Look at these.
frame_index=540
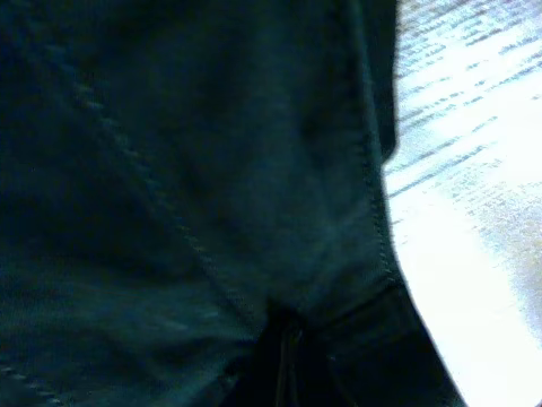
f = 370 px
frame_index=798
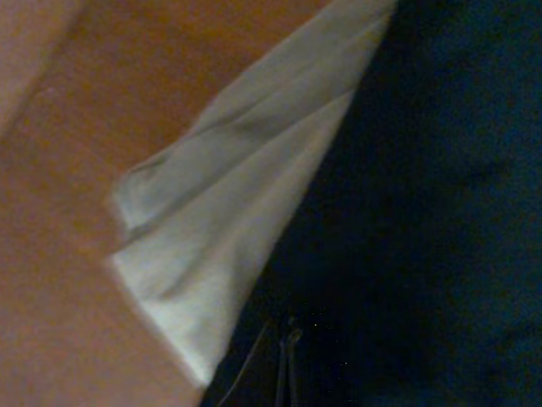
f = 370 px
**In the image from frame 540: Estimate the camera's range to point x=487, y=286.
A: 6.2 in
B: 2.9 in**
A

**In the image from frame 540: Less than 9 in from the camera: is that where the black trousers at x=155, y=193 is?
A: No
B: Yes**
B

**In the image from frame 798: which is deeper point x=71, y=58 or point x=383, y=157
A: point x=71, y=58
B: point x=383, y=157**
A

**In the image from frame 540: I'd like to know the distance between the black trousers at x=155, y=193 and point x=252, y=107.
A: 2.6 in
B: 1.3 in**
B

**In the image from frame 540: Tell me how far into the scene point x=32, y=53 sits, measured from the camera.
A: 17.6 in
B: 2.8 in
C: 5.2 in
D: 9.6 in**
B

